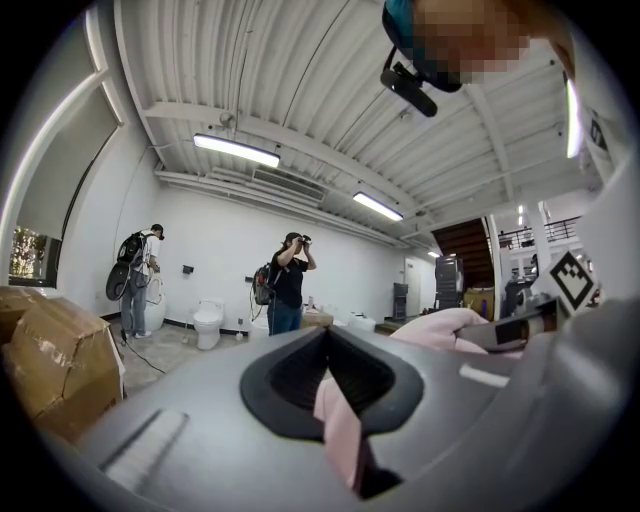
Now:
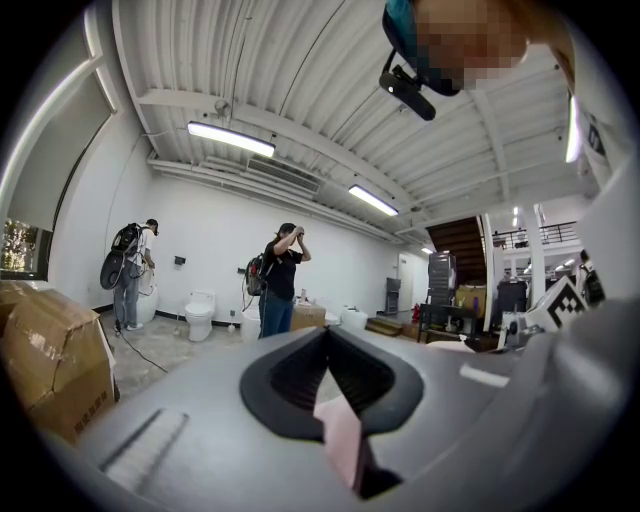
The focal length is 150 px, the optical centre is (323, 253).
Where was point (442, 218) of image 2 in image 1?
[447, 221]
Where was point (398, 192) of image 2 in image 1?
[402, 197]
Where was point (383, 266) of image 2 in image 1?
[390, 271]
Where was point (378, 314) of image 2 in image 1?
[386, 320]
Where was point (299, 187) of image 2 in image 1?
[304, 196]
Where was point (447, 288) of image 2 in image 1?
[455, 291]
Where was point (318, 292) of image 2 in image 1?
[325, 299]
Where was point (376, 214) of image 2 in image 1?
[381, 220]
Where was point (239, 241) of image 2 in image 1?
[246, 250]
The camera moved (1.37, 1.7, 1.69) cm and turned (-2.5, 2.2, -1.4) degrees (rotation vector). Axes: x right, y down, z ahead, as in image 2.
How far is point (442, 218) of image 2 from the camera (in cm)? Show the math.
Match in image 1: (447, 221)
Lens distortion: too large to triangulate
Estimated depth ≈ 264.8 cm
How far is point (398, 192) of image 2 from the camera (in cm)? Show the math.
Match in image 1: (402, 197)
Lens distortion: too large to triangulate
Estimated depth ≈ 231.9 cm
